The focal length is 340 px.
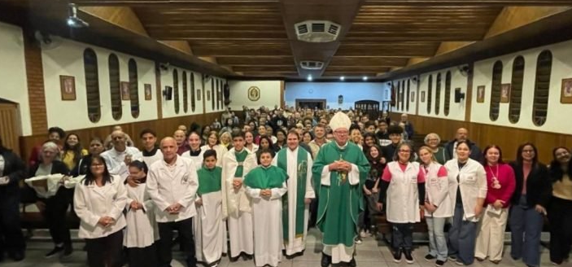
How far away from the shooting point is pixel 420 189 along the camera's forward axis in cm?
378

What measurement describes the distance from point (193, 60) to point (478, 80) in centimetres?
872

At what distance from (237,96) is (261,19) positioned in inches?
532

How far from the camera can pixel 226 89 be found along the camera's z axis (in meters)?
19.3

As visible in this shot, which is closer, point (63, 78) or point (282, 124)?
point (63, 78)

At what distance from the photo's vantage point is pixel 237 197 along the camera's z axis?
3.80 metres

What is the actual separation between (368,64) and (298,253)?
35.7 ft

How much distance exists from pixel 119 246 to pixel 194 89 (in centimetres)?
1140

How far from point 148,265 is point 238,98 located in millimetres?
16743

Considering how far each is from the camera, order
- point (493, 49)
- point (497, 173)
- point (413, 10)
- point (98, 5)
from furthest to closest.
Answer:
point (493, 49) → point (413, 10) → point (98, 5) → point (497, 173)

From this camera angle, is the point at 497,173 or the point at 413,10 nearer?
the point at 497,173

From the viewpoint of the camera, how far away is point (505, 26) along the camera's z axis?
248 inches

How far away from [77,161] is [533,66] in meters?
8.77

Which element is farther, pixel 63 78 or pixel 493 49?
pixel 493 49

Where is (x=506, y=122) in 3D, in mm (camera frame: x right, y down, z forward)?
(5387, -269, 8360)

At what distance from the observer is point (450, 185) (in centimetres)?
376

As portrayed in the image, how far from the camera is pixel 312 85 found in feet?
73.2

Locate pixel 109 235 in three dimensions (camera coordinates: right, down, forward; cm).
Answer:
(-163, 94, 316)

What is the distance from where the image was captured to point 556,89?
6.72 meters

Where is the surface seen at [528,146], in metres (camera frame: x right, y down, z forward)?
(2.64, 0.15, 3.73)

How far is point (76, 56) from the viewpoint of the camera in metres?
6.84

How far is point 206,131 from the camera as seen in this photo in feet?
20.1

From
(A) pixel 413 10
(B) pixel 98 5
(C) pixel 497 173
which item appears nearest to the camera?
(C) pixel 497 173
